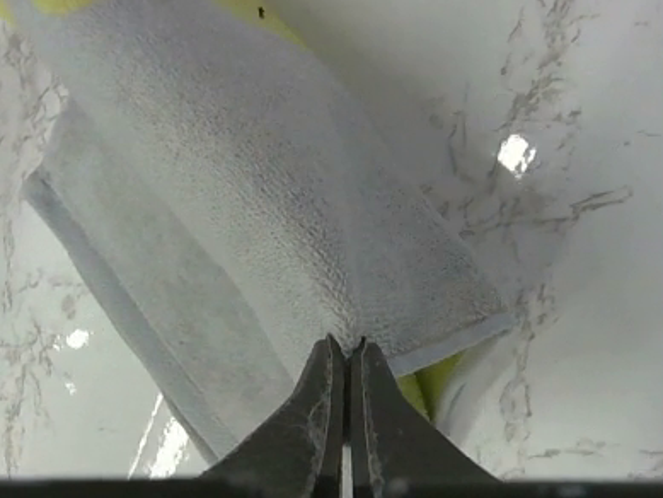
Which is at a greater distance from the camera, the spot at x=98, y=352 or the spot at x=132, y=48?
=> The spot at x=98, y=352 lies farther out.
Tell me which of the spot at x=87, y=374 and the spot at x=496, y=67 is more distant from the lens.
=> The spot at x=87, y=374, it's more distant.
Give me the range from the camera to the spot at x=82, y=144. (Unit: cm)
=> About 35.0 centimeters from the camera.
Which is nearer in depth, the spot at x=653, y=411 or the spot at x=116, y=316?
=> The spot at x=653, y=411 is in front.
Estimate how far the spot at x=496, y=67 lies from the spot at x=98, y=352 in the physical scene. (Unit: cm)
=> About 24.9 centimeters.
